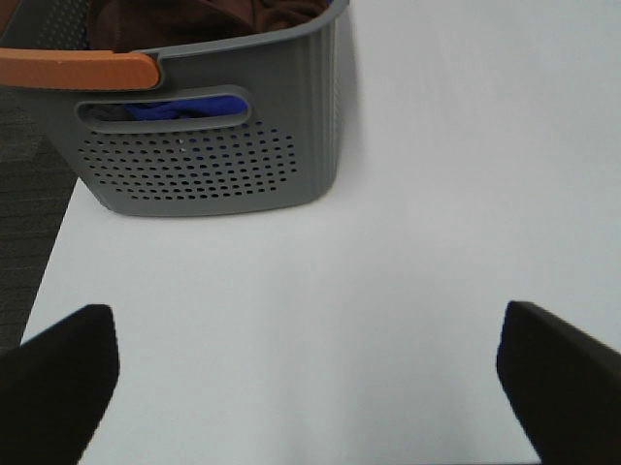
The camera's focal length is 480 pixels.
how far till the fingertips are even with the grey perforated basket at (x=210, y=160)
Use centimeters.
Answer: It's 27.3cm.
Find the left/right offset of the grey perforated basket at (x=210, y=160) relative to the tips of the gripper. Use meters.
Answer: Probably 0.075m left.
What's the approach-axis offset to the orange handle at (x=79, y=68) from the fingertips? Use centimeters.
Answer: Something like 21.1cm.
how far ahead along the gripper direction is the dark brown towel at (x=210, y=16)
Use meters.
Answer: Roughly 0.373m ahead of the tips.
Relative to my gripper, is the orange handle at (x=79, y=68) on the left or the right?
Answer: Left, as far as I can tell.
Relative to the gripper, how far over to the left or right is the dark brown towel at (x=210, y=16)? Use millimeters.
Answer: Best guess: 84mm left.
